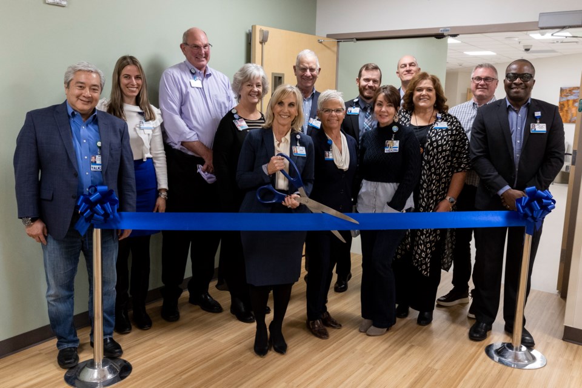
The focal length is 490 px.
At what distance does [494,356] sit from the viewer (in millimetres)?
3072

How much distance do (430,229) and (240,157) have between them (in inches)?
55.3

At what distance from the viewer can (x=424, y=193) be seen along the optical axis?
333cm

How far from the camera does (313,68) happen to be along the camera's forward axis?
371cm

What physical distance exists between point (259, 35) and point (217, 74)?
0.93 meters

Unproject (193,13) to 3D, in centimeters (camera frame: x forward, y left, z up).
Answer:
(399, 79, 146)

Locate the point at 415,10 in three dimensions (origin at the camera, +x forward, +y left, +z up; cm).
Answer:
(477, -120, 177)

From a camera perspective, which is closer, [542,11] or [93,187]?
[93,187]

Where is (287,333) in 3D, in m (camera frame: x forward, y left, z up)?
(3.35, 0.03, -0.95)

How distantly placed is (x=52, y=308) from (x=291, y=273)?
1.37 m

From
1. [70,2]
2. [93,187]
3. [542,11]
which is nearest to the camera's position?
[93,187]

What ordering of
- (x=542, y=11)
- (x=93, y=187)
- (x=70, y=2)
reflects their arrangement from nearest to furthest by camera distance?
(x=93, y=187) < (x=70, y=2) < (x=542, y=11)

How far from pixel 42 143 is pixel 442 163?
2.43 m

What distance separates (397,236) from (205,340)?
56.3 inches

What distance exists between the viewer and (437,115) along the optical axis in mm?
3330

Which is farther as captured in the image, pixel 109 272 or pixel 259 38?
pixel 259 38

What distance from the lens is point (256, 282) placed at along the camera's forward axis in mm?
2906

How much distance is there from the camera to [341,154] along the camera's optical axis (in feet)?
10.4

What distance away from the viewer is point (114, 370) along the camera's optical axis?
2762 millimetres

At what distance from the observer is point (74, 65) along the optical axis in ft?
8.59

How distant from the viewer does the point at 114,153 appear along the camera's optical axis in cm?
281

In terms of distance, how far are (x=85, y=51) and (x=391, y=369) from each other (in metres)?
2.77
